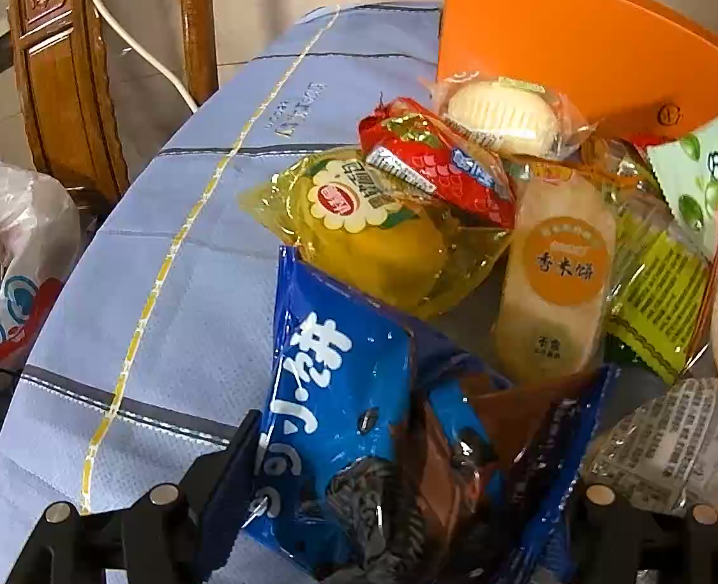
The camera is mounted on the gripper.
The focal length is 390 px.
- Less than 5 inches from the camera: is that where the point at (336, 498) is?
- yep
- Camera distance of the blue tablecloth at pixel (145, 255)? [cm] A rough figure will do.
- About 18 centimeters from the camera.
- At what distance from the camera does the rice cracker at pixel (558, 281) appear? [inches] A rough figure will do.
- It's roughly 5 inches from the lens.
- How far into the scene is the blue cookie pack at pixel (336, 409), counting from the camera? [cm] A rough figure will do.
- Around 9 centimeters.
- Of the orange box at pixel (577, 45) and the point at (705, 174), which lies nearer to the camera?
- The point at (705, 174) sits closer.
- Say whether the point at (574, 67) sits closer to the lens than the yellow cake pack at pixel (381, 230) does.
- nope
